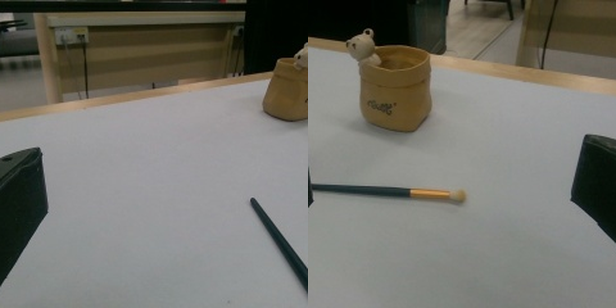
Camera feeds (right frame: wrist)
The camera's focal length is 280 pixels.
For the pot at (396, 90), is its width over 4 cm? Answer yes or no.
yes
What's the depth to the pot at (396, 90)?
288 mm.
